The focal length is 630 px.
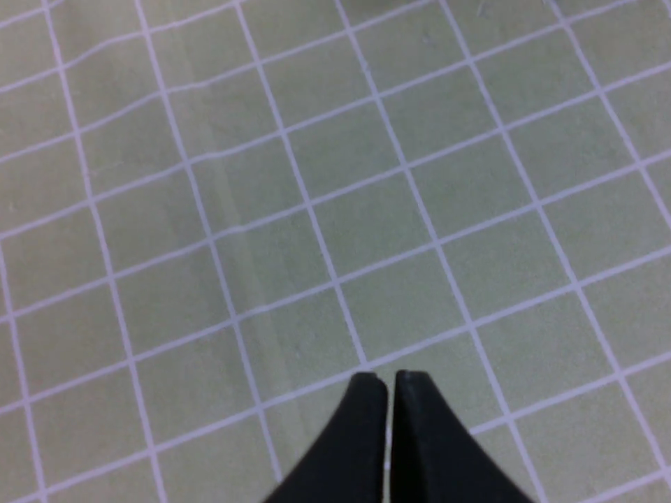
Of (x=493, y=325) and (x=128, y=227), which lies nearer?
(x=493, y=325)

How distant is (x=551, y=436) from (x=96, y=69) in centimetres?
27.2

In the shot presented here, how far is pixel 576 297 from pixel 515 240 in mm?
35

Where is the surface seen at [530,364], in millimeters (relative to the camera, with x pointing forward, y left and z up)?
(252, -79, -46)

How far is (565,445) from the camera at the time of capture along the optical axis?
0.792 feet

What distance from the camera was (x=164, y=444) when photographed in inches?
10.41

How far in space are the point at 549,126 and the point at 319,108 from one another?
10.7cm

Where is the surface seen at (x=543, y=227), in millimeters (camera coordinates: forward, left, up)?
(268, -90, 10)

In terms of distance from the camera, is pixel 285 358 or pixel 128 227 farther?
pixel 128 227

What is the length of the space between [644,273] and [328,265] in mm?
133

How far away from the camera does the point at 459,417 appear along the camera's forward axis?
0.250m

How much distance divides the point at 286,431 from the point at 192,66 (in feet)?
0.592

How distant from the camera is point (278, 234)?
0.284m

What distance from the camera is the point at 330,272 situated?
0.276 m

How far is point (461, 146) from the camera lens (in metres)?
0.284

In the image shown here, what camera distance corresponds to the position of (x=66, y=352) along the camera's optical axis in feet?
0.927

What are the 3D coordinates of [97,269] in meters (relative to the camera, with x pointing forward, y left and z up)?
(0.292, 0.107, -0.008)

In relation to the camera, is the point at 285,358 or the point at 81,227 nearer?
the point at 285,358

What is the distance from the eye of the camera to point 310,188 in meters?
0.289

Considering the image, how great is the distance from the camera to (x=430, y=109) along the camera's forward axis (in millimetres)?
291

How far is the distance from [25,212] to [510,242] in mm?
223
